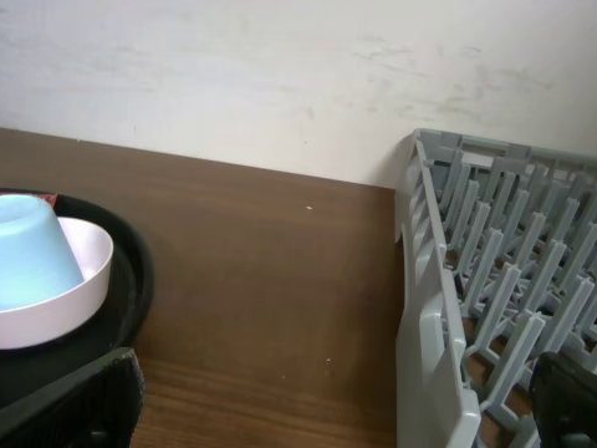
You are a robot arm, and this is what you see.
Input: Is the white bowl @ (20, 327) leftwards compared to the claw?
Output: yep
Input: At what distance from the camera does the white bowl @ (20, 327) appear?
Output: 264 mm
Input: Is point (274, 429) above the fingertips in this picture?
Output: nope
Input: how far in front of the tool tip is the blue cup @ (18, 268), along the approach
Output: 151 mm
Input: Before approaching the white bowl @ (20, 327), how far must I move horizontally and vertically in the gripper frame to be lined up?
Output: 206 mm to the left; 102 mm down
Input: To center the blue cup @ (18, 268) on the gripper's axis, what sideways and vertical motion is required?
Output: 205 mm to the left; 64 mm down
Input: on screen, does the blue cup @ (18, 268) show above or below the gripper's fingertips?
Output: above
